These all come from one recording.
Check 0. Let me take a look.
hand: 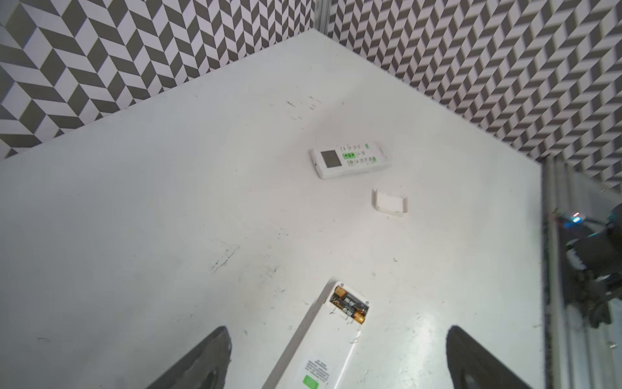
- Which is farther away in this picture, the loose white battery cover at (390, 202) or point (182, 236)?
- The loose white battery cover at (390, 202)
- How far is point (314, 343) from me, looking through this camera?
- 238 mm
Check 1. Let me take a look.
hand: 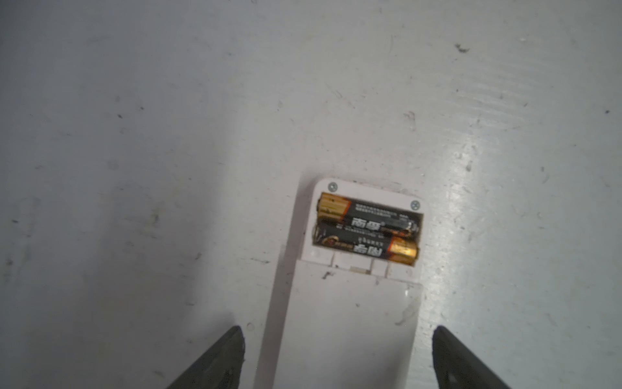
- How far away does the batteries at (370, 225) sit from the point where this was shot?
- 91 mm
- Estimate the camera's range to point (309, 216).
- 90 mm
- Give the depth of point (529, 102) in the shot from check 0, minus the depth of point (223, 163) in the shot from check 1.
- 416 mm
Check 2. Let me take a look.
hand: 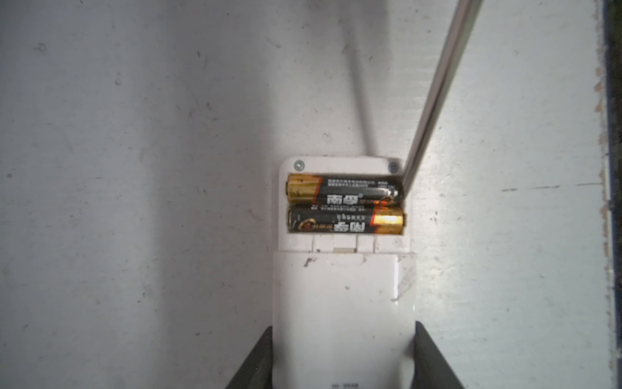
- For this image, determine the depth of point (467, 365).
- 98 mm
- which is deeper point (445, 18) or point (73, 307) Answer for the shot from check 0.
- Point (445, 18)
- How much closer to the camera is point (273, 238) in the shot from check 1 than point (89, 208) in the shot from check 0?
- 158 mm
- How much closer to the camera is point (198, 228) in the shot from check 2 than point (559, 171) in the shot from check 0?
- 436 mm
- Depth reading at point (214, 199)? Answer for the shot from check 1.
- 106 mm
